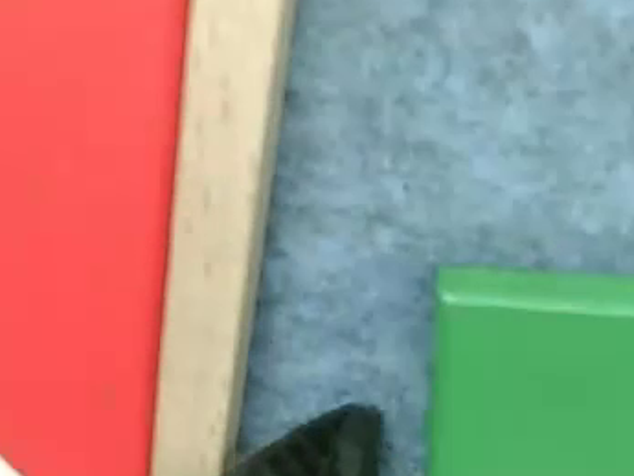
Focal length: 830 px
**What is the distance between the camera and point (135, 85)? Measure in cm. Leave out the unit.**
9.3

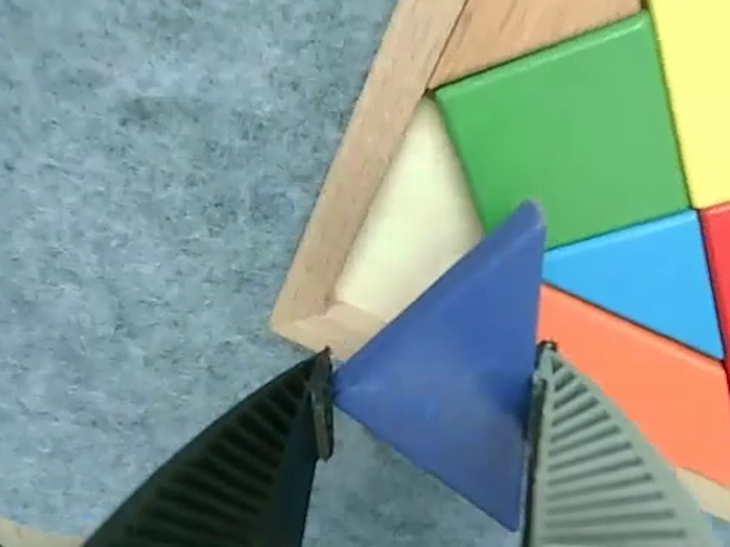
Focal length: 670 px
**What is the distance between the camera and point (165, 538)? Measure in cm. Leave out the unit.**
8.5

